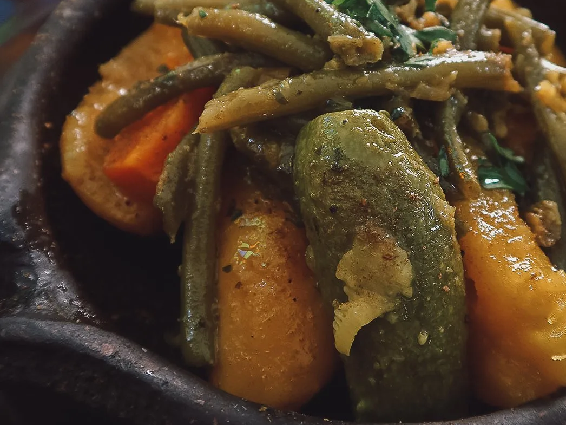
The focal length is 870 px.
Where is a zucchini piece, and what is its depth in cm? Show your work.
Position in the image: (383, 265)
Edges: (346, 113), (425, 417)
Size in the image = √((425 - 346)² + (417 - 113)²) = 314 px
Physical size ≈ 7.2 cm
Depth = focal length · physical size / size in the image = 870 · 7.2 / 314 = 19.9 cm
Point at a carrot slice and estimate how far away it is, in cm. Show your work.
Position in the image: (152, 144)
Edges: (117, 185), (202, 87)
Size in the image = √((202 - 117)² + (185 - 87)²) = 130 px
Physical size ≈ 3.6 cm
Depth = focal length · physical size / size in the image = 870 · 3.6 / 130 = 24.1 cm
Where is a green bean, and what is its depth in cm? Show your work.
Position in the image: (361, 86)
Edges: (203, 112), (510, 65)
Size in the image = √((510 - 203)² + (112 - 65)²) = 311 px
Physical size ≈ 8.0 cm
Depth = focal length · physical size / size in the image = 870 · 8.0 / 311 = 22.4 cm
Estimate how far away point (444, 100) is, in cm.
23.2
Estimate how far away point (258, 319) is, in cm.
21.3
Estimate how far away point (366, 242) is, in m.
0.20
